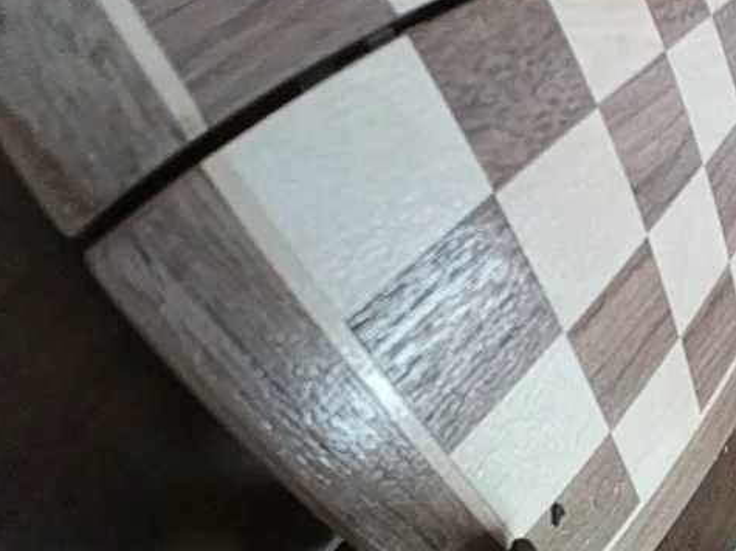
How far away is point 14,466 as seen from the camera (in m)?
0.07

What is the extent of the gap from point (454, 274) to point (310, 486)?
0.04 m

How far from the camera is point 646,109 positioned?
90 mm

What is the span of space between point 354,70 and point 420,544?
7.2 cm

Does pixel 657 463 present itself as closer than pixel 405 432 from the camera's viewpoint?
No

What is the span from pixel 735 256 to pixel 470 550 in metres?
0.10

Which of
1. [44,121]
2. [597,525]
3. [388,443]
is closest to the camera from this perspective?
[44,121]

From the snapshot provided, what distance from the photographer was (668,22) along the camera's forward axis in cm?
9.1

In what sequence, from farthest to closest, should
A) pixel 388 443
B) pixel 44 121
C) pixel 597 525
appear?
pixel 597 525
pixel 388 443
pixel 44 121

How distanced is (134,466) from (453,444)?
0.182 ft

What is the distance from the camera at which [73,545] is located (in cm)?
7.7

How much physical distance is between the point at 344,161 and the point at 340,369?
0.03m

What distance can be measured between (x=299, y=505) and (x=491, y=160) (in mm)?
74

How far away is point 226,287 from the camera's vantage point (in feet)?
0.20

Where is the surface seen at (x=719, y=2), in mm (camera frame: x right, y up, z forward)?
(90, 74, 103)

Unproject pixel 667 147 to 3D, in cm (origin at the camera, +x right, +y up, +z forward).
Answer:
(6.2, 2.8, 9.5)

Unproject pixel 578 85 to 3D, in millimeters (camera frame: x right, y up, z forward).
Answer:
(35, 33, 80)

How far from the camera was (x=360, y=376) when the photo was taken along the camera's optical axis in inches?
2.72

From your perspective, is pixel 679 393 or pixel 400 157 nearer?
pixel 400 157

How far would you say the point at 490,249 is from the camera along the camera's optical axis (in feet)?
0.25

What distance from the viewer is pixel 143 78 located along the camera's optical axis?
0.172 feet

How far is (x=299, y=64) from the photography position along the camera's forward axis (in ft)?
0.20
